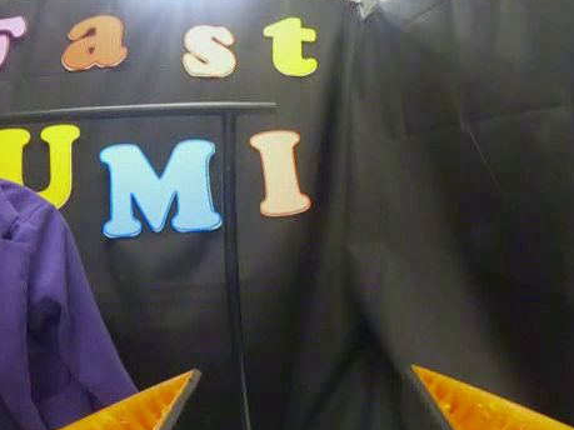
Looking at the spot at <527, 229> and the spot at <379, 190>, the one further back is the spot at <379, 190>.
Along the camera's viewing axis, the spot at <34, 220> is 503 mm out.
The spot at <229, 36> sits 1261 mm from the camera.
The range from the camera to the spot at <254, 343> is 1204 mm.
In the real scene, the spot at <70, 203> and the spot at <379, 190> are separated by 949 mm, point to point.
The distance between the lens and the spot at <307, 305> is 1298 mm.
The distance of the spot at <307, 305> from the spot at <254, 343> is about 226 mm.
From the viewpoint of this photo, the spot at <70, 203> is 1091 mm away.
